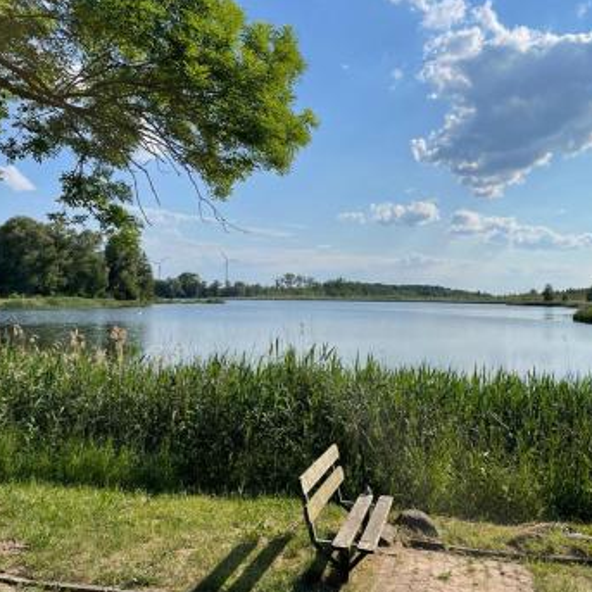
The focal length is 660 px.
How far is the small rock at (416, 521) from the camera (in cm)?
539.1
